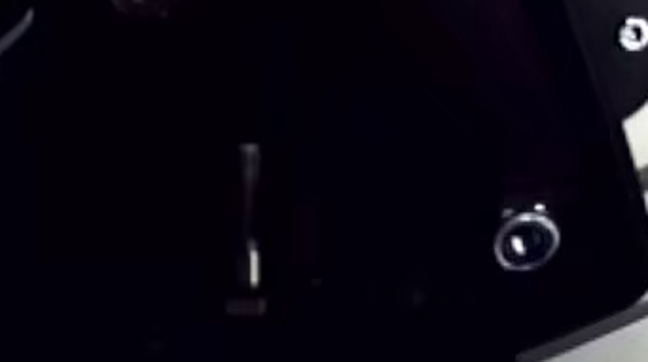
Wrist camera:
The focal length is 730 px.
Seen from the camera, the spot at <529, 31> lies at a depth of 16.0 cm.
The 3D distance between the spot at <529, 31> and the spot at <247, 165> comes to 7.4 cm.
Taking depth into account, the spot at <624, 48> and the spot at <641, 135> are 3.4 cm apart.
distance from the spot at <544, 222> to the spot at <503, 211> is roughly 1.1 cm
The picture puts the spot at <622, 105> at a depth of 16.9 cm.
The spot at <247, 165> appears at a camera distance of 17.4 cm.
From where the picture was taken, the spot at <624, 48> is about 16.0 cm away.
